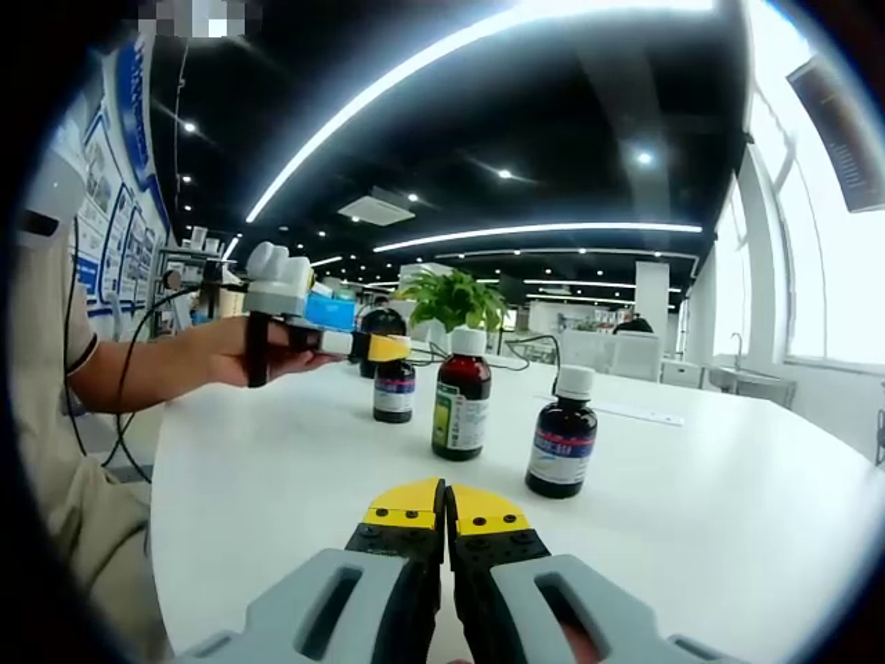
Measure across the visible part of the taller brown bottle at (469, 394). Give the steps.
True span ≈ 4.6 cm
Edges: (435, 390), (489, 397)
Span in pixels = √((489 - 435)² + (397 - 390)²) = 54 px
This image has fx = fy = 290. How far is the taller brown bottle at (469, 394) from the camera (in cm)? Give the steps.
Depth = focal length × true span / span in pixels = 290 × 4.6 / 54 = 24.7 cm
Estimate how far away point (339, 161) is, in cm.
292.4
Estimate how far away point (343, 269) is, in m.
5.55
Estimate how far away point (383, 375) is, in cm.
31.5
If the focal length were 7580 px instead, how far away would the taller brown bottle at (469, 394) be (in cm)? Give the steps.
Depth = focal length × true span / span in pixels = 7580 × 4.6 / 54 = 645.7 cm
